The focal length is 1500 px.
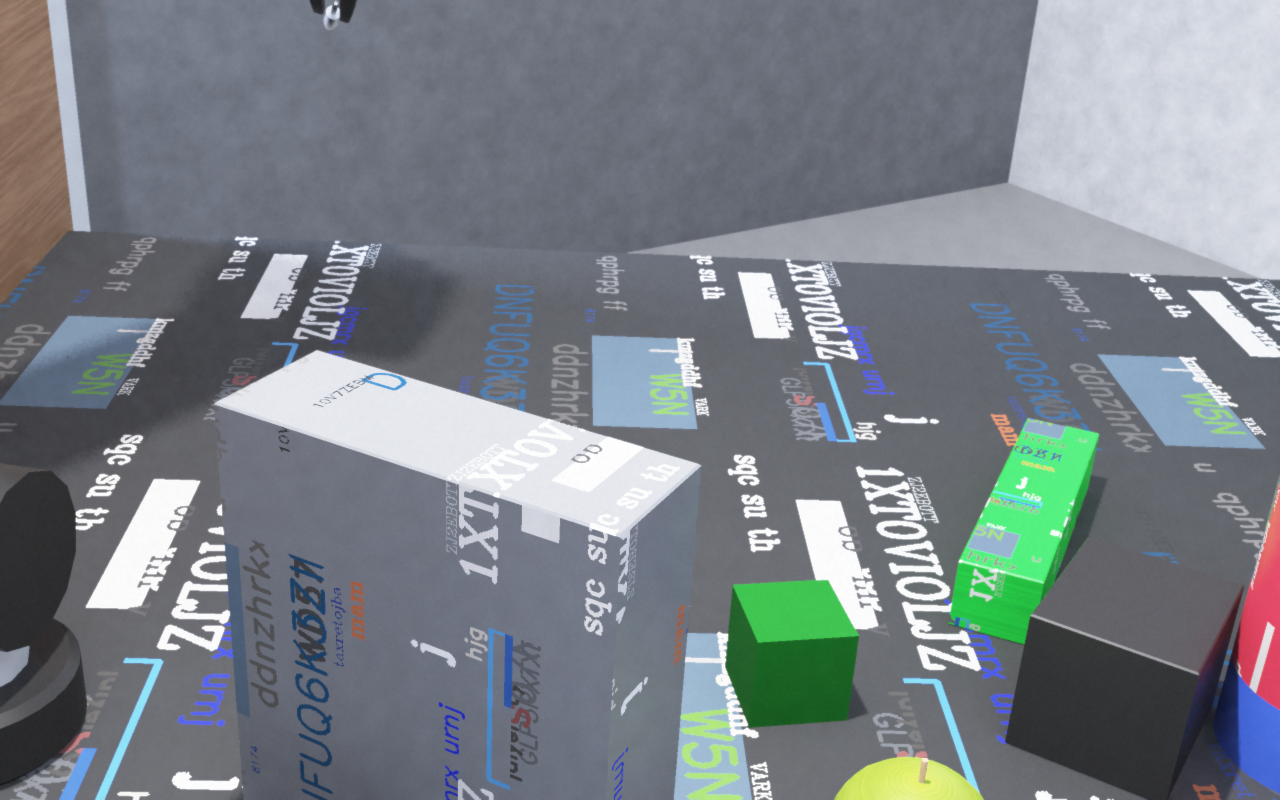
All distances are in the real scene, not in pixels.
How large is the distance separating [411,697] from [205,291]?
66.8 cm

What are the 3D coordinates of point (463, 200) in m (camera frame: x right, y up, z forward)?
(-0.370, 0.418, 3.152)

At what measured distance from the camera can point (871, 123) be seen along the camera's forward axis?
12.265 ft

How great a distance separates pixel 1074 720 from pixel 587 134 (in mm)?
2714

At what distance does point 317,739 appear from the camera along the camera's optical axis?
1.844ft

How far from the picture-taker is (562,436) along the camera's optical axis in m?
0.513

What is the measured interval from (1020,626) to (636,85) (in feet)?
8.731

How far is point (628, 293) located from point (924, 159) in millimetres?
2882

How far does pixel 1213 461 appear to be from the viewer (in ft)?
3.151

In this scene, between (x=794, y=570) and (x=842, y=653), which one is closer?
(x=842, y=653)

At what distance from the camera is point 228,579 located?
553 mm

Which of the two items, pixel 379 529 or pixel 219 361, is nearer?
pixel 379 529

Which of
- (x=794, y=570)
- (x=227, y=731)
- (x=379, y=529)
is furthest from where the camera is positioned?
(x=794, y=570)

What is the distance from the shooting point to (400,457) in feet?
1.618

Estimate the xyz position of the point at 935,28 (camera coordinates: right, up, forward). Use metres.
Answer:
(0.734, 0.922, 3.736)

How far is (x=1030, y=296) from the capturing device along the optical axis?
47.53 inches

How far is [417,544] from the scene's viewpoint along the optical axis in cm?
50.0
